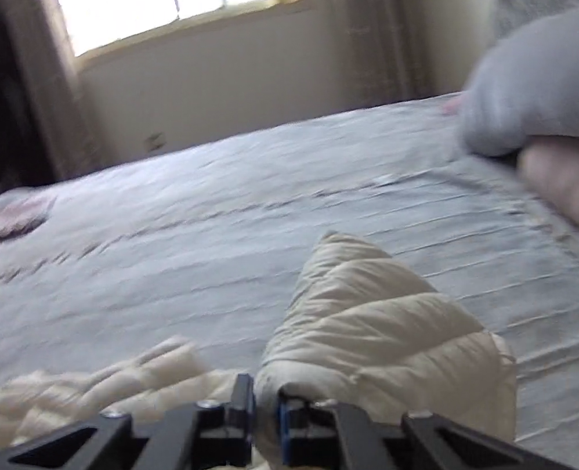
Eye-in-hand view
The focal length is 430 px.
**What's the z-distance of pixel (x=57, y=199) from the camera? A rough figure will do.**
Its depth is about 1.3 m.

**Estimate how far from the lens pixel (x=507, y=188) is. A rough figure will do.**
0.7 m or so.

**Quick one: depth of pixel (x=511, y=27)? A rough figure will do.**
Pixel (x=511, y=27) sits about 1.3 m away.

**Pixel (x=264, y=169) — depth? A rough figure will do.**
Somewhere near 1.1 m.

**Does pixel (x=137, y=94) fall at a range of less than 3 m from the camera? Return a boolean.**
true

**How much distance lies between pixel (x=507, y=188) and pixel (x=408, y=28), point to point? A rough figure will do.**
Best guess: 1.9 m.

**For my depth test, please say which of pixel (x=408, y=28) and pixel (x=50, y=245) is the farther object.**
Probably pixel (x=408, y=28).

